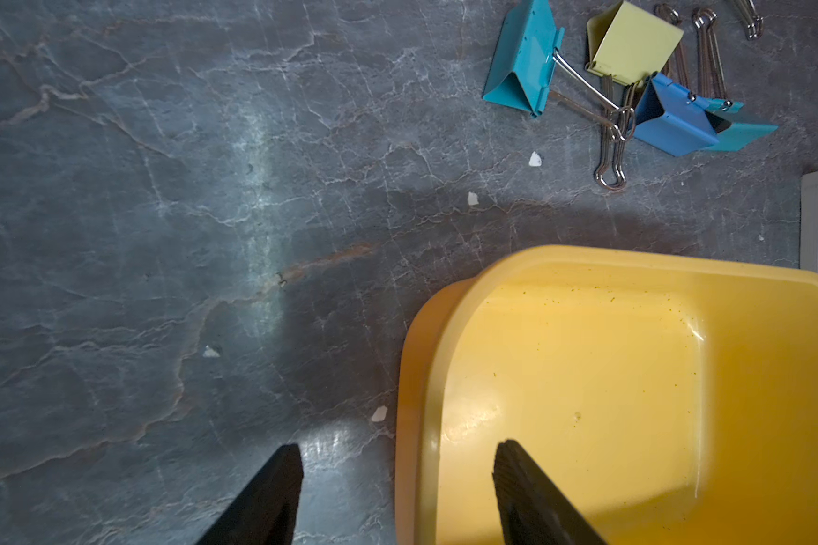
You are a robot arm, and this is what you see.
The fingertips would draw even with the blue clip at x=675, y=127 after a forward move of 0.149 metres.
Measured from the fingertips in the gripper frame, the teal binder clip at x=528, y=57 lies 0.067 metres to the right, 0.110 metres up and 0.131 metres forward.
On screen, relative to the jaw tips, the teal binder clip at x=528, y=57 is higher.
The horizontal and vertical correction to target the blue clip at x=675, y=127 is 0.171 metres to the right and 0.078 metres up.
